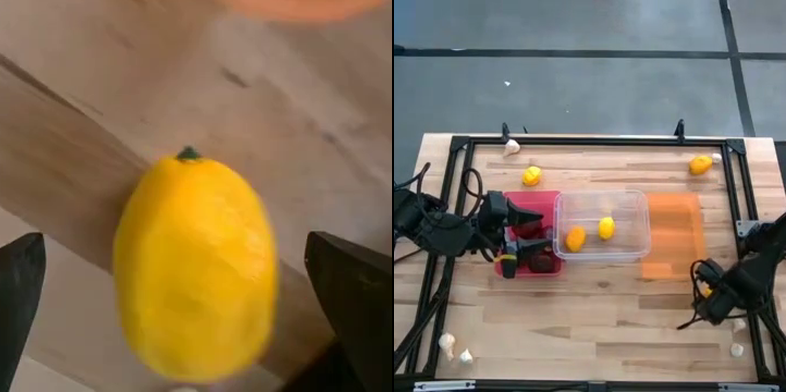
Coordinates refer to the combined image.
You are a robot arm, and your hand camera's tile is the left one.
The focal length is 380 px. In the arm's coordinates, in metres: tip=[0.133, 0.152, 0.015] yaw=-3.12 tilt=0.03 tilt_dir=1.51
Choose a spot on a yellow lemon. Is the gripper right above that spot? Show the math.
Yellow lemon: at (197, 269)
Where the gripper would land: (184, 248)
Error right in the picture ≈ 0.003 m
Error up in the picture ≈ 0.001 m
Picture right, in the arm's axes = (cos(yaw), sin(yaw)) = (cos(-3.12), sin(-3.12)) = (-1.000, -0.022)
Picture up, in the arm's axes = (-sin(yaw), cos(yaw)) = (0.022, -1.000)
Move = error right × picture right + error up × picture up = 0.003 × (-1.000, -0.022) + 0.001 × (0.022, -1.000) = (-0.003, -0.001) m
Goal = tip + move = (0.133, 0.152) + (-0.003, -0.001) = (0.130, 0.151) m
Length of the move = √((-0.003)² + (-0.001)²) = 0.003 m
Lined up (within 0.02 m)? 0.003 < 0.02, so yes
